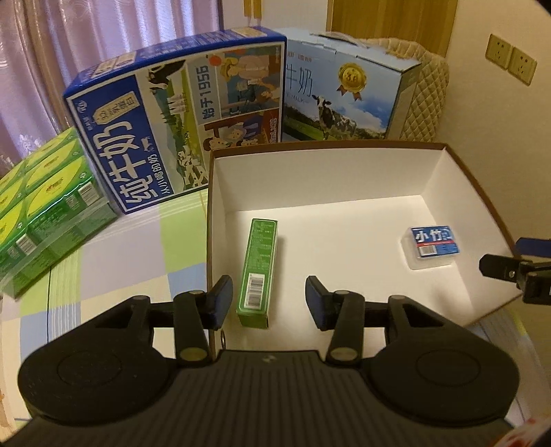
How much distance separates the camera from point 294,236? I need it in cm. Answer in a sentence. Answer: By my estimate, point 294,236 is 35.3 cm from the camera.
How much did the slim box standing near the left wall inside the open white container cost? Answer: The photo doesn't show what it cost.
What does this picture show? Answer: It shows a black gripper in front of an open white box with two small packages inside and colorful printed boxes around it.
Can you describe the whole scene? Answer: An open white box holds a slim green box near its left side and a small blue and white box near its right side. Several colorful printed boxes surround it, including a green one at the left and blue ones behind it. Black gripper fingers reach in from the bottom of the view, and another dark device pokes in at the right edge.
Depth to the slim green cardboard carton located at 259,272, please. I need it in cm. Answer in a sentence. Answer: The slim green cardboard carton located at 259,272 has a depth from the camera of 25.8 cm.
